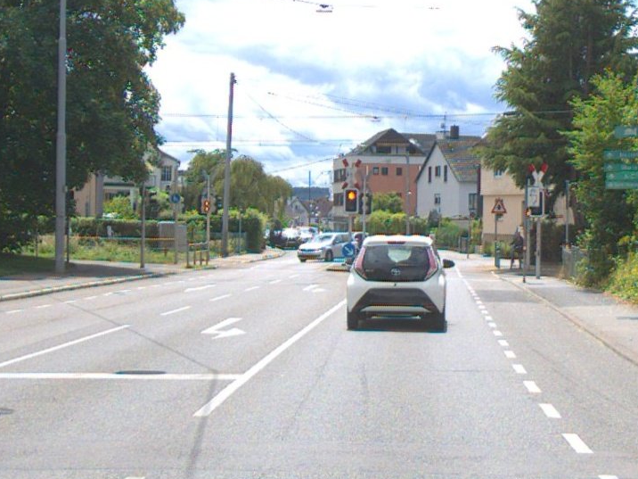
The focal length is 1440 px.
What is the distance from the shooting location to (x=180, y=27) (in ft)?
179

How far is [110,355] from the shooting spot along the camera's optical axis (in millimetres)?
18238

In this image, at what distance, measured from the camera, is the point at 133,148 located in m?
48.8

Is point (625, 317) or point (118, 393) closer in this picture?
point (118, 393)

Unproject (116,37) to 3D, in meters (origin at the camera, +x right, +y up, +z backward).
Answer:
(-6.90, 6.53, -49.30)

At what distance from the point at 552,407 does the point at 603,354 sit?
607 cm

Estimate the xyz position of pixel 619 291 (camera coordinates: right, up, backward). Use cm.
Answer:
(727, -120, -3455)

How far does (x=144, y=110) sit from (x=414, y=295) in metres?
29.5

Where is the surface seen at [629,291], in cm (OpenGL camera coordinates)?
(720, -115, -3312)

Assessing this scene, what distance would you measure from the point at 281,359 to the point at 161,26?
3934 cm

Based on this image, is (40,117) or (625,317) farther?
(40,117)

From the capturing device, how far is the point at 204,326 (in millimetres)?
23407

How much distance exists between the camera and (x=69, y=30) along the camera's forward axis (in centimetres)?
4792

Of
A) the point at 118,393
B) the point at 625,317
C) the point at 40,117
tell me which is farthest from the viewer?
the point at 40,117

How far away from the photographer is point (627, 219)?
1606 inches

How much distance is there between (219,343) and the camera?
19.8 meters

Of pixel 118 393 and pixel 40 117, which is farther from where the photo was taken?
pixel 40 117

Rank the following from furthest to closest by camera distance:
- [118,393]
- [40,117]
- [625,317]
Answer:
[40,117] → [625,317] → [118,393]

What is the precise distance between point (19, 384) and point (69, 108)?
1317 inches

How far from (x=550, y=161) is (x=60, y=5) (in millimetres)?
27647

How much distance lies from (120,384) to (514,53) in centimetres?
5628

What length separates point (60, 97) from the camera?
47.3 meters

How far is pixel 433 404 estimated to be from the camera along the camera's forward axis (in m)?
13.1
